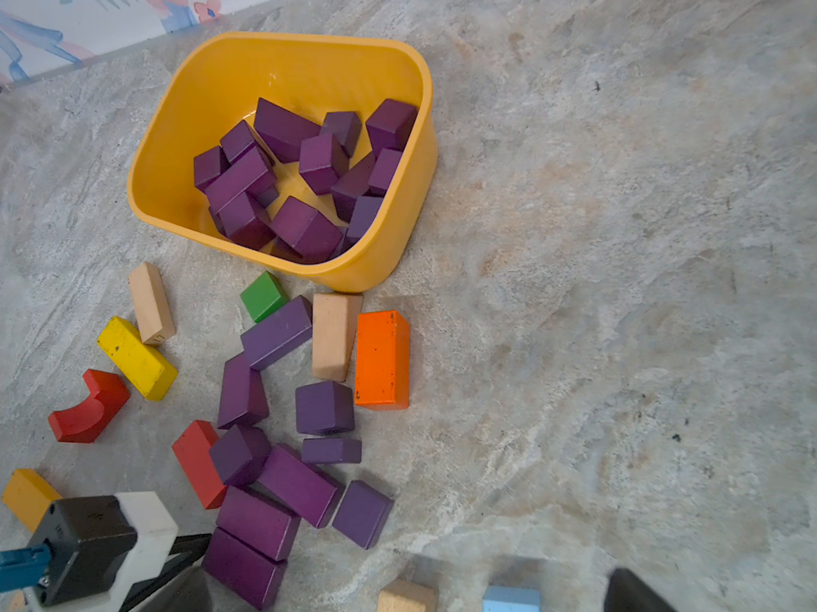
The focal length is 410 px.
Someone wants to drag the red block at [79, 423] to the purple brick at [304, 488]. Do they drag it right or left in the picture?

right

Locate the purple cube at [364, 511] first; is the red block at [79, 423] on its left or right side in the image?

left

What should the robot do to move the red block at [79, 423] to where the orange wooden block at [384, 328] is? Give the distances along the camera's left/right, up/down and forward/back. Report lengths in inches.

right by 11.4 inches, up by 3.0 inches, back by 3.7 inches

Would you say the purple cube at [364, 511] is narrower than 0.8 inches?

no

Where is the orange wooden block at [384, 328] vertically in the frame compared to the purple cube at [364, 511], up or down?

up

